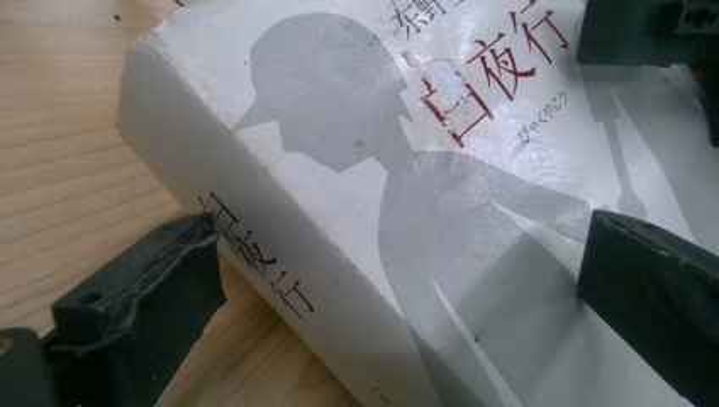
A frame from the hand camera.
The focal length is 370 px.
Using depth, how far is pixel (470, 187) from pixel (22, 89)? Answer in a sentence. Taking depth into account, pixel (470, 187) and pixel (22, 89) are 18.4 centimetres apart.
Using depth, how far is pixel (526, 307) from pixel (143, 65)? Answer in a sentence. Taking depth into account, pixel (526, 307) and pixel (143, 65) are 10.1 centimetres apart.
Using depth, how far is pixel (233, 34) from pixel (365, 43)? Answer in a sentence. Taking depth into account, pixel (233, 34) and pixel (365, 43) are 3.2 centimetres apart.
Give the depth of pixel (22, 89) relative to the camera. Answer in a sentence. Relative to the camera, pixel (22, 89) sits at a depth of 15.2 centimetres.
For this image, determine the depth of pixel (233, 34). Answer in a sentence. The distance from the camera to pixel (233, 34) is 8.2 centimetres.
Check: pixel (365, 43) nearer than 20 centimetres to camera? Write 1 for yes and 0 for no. 1
